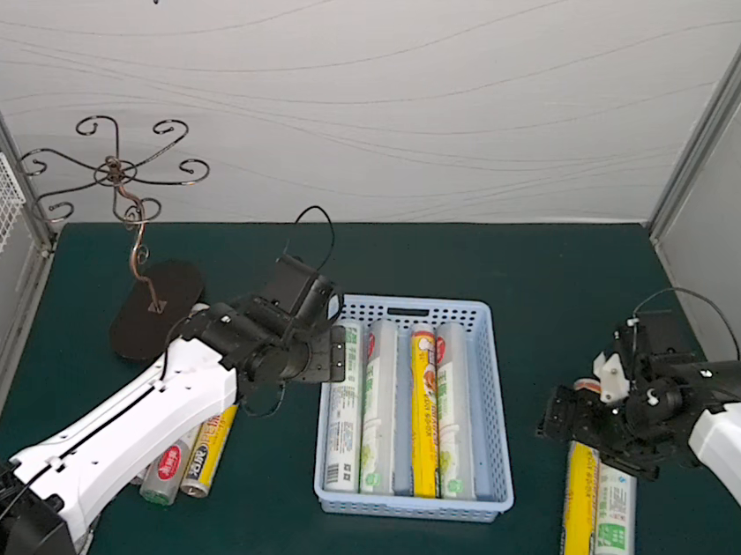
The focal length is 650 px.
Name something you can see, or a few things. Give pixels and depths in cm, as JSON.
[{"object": "brown metal hook stand", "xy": [149, 160], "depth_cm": 88.2}]
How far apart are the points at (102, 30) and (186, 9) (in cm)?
13.0
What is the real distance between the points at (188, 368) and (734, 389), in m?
0.47
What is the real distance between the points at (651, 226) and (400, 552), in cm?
82.0
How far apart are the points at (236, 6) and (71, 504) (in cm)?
75.0
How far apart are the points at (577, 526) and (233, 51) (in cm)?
83.2
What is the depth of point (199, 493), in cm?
88.5
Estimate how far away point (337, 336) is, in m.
0.77
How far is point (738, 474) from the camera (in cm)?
52.0
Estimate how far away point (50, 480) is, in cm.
44.8
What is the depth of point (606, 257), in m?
1.21
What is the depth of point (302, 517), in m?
0.88
